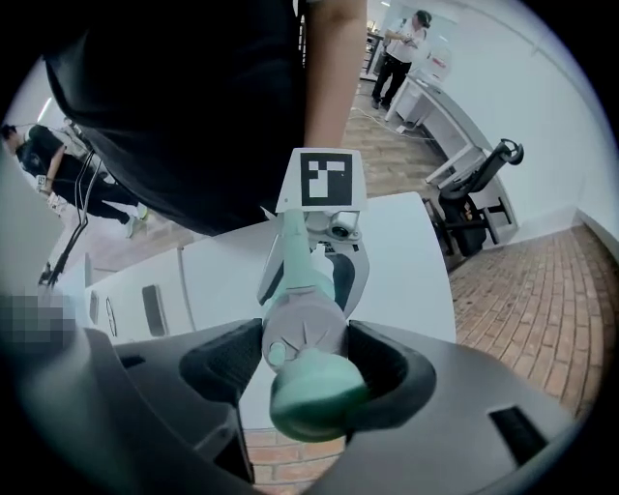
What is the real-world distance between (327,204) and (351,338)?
118 mm

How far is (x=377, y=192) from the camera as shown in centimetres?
130.7

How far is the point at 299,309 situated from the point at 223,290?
1.095 feet

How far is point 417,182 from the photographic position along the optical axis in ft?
4.521

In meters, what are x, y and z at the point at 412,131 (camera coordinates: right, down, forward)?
(1.644, -1.847, 1.571)

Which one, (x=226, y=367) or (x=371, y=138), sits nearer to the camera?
(x=226, y=367)

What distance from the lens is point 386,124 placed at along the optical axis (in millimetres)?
1550

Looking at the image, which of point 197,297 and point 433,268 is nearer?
point 197,297

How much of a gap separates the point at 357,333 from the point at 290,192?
0.130m

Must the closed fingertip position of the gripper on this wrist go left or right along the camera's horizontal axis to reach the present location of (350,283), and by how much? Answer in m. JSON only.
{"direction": "right", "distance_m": 0.063}

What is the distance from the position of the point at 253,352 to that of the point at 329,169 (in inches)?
6.63

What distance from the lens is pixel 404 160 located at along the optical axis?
4.695 ft

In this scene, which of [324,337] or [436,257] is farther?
[436,257]

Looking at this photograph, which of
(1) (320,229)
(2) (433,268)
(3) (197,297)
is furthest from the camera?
(2) (433,268)

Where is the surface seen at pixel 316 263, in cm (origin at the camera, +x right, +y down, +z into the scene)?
(2.7, 3.1, 36.6)

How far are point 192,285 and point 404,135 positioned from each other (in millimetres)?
2741

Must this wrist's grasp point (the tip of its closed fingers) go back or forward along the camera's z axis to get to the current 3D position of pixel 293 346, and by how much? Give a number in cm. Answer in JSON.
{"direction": "back", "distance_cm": 3.0}

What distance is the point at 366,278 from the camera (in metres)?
0.174

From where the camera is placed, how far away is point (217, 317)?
0.323 m

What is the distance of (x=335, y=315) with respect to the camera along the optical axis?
0.278ft

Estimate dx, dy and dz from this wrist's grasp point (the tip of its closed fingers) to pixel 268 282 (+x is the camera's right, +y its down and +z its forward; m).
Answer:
(-0.037, -0.016, 0.059)

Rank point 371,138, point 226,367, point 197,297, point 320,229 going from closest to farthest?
point 226,367 → point 320,229 → point 197,297 → point 371,138

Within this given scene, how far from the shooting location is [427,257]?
39.1 cm

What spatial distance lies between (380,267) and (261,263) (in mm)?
317

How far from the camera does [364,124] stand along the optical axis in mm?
1509

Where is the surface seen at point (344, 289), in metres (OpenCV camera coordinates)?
(0.052, 0.051, 0.187)

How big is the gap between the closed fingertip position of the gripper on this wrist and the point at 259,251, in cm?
27.6
